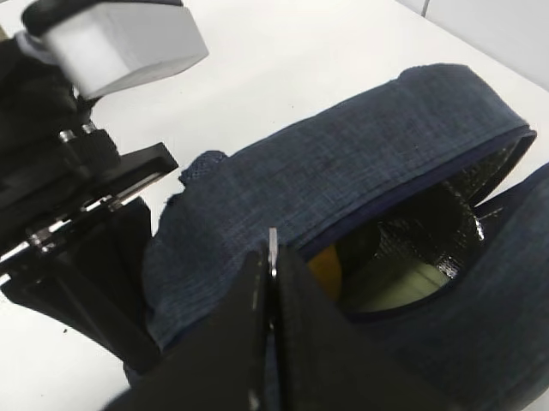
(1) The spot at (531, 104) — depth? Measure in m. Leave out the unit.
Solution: 0.450
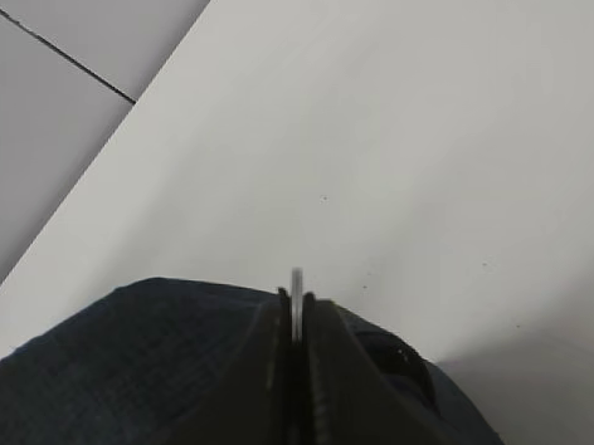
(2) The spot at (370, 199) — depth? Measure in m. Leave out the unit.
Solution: 0.388
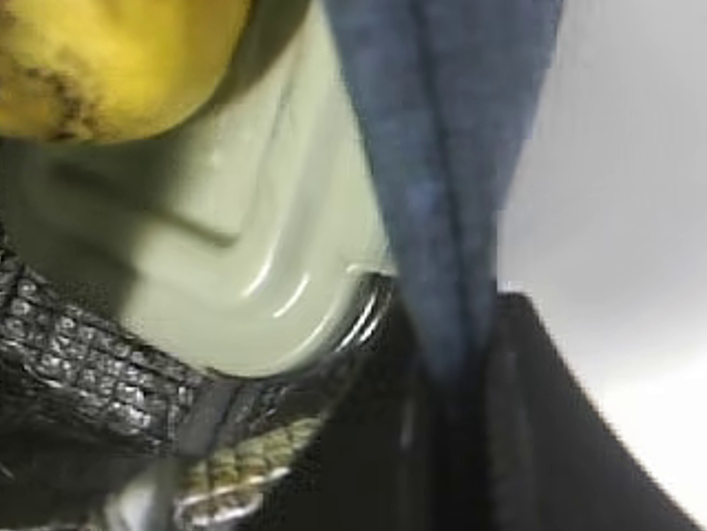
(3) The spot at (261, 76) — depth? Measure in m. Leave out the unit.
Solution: 0.206
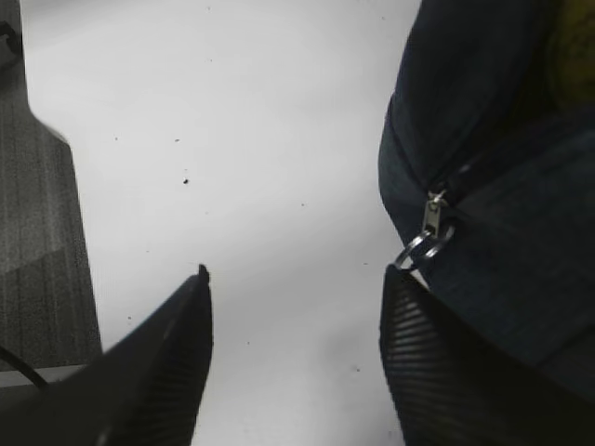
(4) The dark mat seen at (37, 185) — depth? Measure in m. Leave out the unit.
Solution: 1.437
